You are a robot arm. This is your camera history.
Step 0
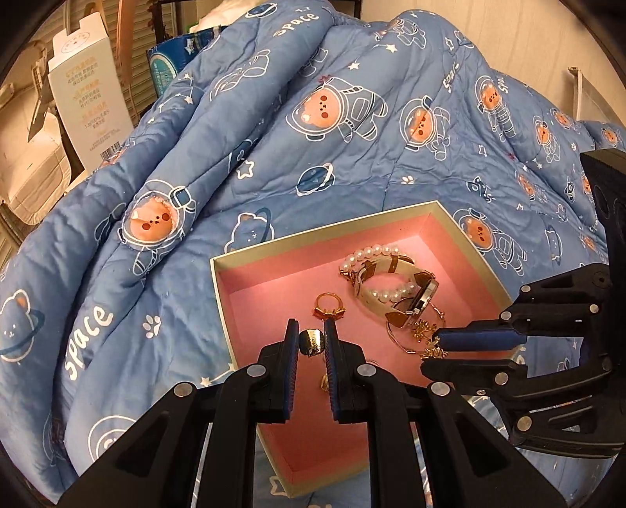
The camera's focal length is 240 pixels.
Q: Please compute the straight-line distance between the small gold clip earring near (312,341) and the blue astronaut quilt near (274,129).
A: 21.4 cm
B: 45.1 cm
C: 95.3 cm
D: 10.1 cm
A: A
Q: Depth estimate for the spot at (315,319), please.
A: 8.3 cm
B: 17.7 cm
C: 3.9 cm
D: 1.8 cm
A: B
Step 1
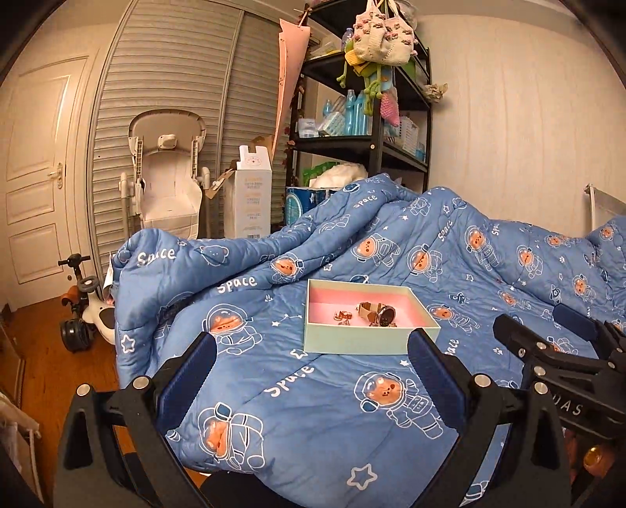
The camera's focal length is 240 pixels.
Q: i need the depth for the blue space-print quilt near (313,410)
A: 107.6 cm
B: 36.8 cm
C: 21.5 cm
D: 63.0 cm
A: C
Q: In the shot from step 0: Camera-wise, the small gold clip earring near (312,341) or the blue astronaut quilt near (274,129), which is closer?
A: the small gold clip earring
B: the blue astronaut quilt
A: A
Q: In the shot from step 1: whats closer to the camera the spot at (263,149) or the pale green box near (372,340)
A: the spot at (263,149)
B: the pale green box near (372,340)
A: B
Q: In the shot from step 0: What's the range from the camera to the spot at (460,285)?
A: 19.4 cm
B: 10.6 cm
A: A
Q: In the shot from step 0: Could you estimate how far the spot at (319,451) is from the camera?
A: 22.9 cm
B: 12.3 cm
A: B
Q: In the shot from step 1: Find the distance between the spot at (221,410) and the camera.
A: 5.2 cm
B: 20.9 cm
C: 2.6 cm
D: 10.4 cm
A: B
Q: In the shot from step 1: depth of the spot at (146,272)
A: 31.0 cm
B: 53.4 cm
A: A
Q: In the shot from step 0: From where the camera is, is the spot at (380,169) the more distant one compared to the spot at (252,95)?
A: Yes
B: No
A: A
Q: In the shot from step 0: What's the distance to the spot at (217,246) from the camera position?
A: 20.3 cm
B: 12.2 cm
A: A
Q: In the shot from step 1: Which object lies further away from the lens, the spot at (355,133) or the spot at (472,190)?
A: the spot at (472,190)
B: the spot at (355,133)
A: A
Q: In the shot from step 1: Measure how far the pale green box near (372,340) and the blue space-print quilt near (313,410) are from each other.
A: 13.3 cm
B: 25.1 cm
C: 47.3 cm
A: A
